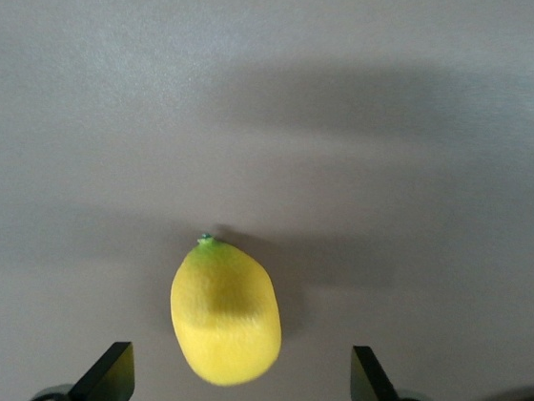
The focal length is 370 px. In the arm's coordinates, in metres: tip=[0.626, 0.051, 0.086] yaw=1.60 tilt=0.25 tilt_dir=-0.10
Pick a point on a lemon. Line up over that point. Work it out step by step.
Lemon: at (226, 319)
Going straight down, the gripper lands at: (248, 319)
Gap right in the picture: about -0.012 m
Gap up in the picture: about 0.001 m
Picture right, in the arm's axes = (cos(yaw), sin(yaw)) = (cos(1.60), sin(1.60)) = (-0.029, 1.000)
Picture up, in the arm's axes = (-sin(yaw), cos(yaw)) = (-1.000, -0.029)
Move = gap right * picture right + gap up * picture up = -0.012 * (-0.029, 1.000) + 0.001 * (-1.000, -0.029) = (-0.001, -0.012) m
Goal = tip + move = (0.626, 0.051) + (-0.001, -0.012) = (0.625, 0.039) m
Length of the move = sqrt((-0.001)^2 + (-0.012)^2) = 0.012 m
Lined up already (within 0.02 m)? 0.012 < 0.02, so yes
